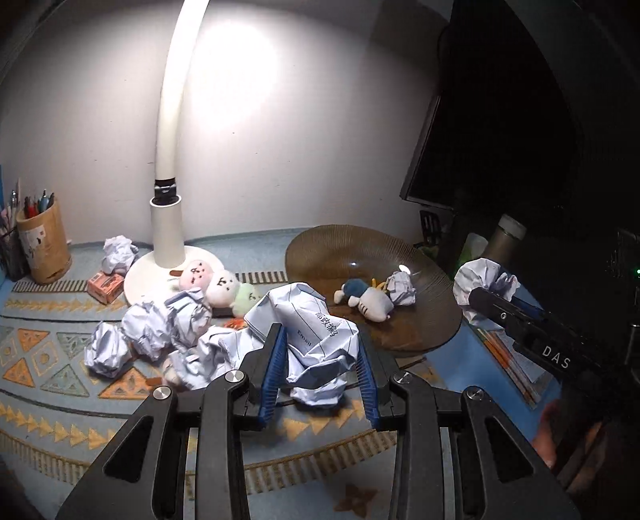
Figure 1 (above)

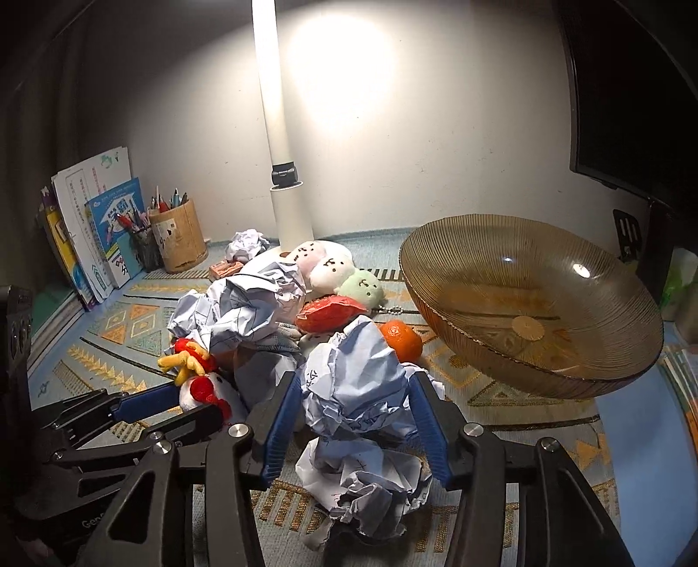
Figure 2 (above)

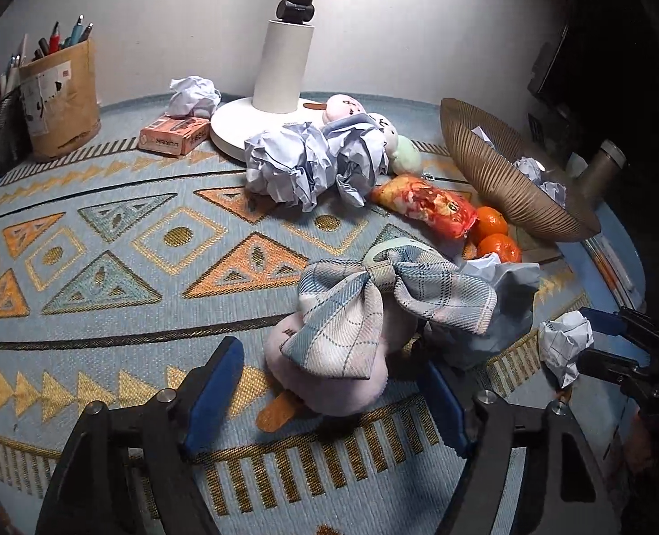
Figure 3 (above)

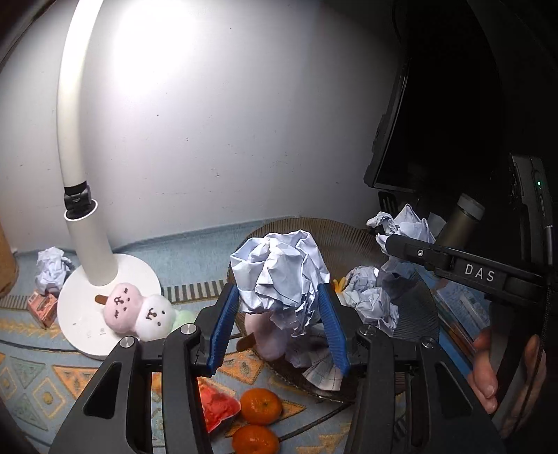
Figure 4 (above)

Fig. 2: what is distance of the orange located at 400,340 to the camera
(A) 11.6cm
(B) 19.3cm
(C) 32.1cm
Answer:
(B) 19.3cm
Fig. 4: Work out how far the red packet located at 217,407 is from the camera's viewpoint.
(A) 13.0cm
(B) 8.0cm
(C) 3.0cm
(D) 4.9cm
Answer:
(A) 13.0cm
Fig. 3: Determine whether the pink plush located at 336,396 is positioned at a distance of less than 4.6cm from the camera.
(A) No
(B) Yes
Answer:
(A) No
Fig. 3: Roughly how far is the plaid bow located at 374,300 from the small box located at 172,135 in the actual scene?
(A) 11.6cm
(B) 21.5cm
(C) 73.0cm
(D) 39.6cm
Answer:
(B) 21.5cm
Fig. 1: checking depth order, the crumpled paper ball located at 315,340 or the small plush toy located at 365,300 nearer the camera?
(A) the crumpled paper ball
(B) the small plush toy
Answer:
(A) the crumpled paper ball
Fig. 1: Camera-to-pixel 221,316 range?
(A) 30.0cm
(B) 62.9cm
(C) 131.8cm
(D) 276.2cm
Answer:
(A) 30.0cm
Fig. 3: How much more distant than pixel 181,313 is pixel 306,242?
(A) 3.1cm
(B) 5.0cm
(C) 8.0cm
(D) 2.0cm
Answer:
(B) 5.0cm
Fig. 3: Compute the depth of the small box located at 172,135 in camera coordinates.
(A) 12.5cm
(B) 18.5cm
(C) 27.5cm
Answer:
(B) 18.5cm
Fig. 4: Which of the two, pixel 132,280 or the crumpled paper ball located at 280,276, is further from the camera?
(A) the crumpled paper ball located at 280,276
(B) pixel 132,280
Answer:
(B) pixel 132,280
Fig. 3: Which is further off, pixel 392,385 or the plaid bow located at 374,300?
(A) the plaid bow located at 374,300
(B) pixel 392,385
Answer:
(B) pixel 392,385
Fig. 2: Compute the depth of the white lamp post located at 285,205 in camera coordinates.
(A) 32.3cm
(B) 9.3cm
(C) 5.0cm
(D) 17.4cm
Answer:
(A) 32.3cm
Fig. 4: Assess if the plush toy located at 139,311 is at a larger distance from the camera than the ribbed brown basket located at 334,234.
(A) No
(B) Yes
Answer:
(A) No
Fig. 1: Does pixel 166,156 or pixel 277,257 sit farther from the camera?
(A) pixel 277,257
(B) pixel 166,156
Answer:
(A) pixel 277,257
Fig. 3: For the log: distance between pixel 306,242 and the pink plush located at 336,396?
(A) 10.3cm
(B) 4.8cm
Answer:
(A) 10.3cm
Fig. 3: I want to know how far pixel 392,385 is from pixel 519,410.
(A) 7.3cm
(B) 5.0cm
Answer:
(A) 7.3cm
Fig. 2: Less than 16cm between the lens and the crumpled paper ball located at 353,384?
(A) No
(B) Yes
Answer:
(B) Yes
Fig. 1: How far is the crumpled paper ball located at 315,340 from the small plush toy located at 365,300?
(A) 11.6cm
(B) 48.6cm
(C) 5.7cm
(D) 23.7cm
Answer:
(D) 23.7cm
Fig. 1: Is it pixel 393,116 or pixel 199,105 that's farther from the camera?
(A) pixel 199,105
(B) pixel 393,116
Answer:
(B) pixel 393,116
